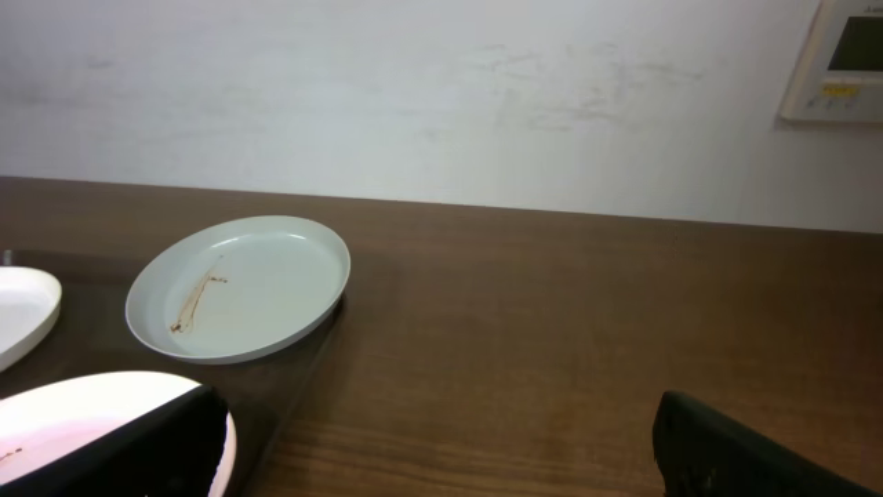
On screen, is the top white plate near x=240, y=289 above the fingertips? Yes.
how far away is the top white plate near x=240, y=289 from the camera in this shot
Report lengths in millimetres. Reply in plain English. Estimated at 419 mm.
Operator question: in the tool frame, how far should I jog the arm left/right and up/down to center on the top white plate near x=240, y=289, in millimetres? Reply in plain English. Go 187 mm to the left and 139 mm down.
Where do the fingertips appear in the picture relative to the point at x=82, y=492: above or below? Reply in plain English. The fingertips appear above the point at x=82, y=492 in the picture.
